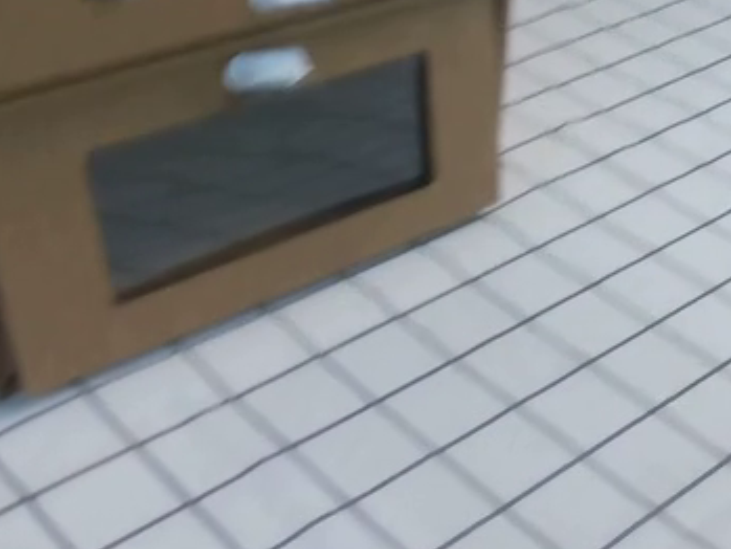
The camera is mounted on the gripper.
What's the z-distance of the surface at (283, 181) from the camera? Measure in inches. about 23.0 inches
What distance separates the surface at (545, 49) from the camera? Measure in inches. about 32.8 inches
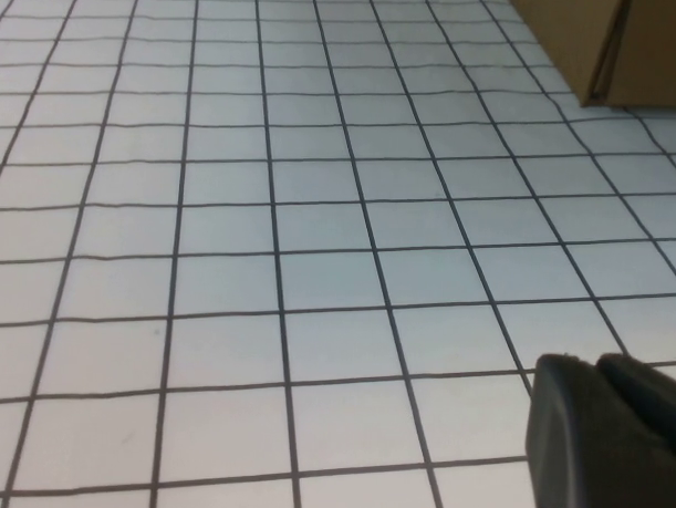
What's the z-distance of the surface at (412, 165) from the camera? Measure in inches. about 15.3 inches
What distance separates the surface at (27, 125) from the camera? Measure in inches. about 15.8 inches
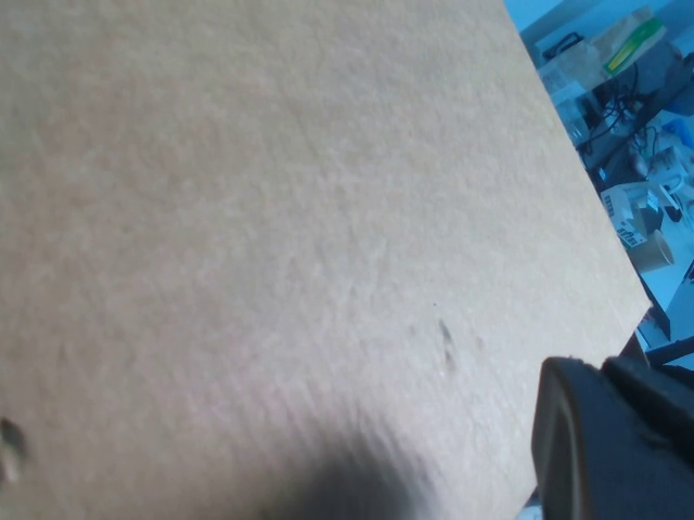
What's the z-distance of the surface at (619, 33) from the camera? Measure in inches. about 43.2 inches
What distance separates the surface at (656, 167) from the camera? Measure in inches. about 63.5 inches
